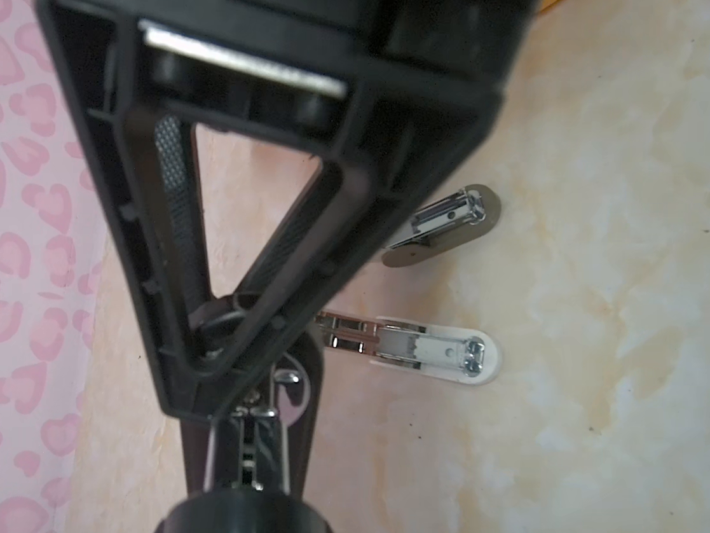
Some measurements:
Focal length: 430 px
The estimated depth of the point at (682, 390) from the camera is 20.9 cm.
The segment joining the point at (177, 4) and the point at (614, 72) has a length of 25.1 cm.
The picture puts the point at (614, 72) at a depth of 25.2 cm.
